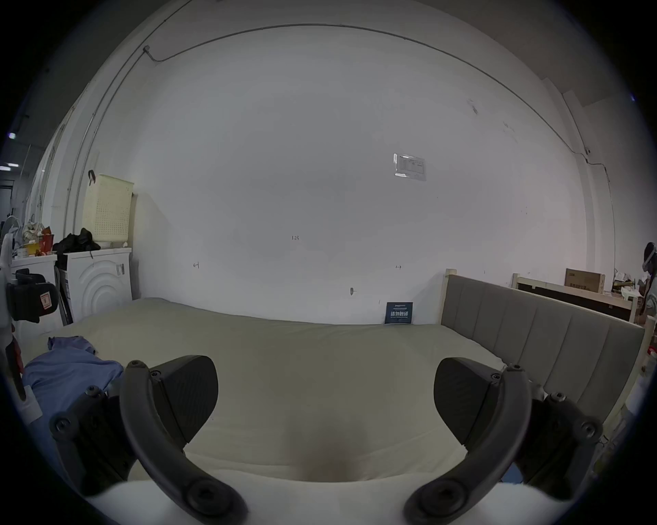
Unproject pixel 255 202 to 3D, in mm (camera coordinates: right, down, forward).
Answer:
(-421, -350, 1032)

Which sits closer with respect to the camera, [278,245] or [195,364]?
[195,364]

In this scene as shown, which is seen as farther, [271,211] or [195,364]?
[271,211]

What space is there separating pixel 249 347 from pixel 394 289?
84.3 centimetres

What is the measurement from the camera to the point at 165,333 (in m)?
0.63

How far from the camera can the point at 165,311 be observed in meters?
0.86

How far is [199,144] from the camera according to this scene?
0.97 metres

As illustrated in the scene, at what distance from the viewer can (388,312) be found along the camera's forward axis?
3.667 feet

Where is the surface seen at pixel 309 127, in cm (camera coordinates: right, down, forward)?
(-11.8, -83.4, 100.4)

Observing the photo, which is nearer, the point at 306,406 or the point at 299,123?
the point at 306,406

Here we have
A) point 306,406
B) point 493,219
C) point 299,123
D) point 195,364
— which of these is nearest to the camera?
point 195,364

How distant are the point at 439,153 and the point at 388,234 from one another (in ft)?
2.35

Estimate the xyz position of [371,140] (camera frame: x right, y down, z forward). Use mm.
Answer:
(266, -756, 1034)

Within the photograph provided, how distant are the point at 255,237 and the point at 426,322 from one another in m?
1.19

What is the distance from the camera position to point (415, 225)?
1092 millimetres

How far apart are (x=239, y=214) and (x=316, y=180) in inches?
19.16

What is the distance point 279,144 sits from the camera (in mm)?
1006

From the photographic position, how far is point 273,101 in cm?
97.0

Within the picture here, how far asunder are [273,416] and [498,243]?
171.9 cm

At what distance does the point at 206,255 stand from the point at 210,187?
1.381ft

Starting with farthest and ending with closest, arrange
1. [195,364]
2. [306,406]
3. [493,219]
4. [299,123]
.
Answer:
[493,219]
[299,123]
[306,406]
[195,364]

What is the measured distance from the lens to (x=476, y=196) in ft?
3.58

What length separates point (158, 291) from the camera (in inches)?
40.88
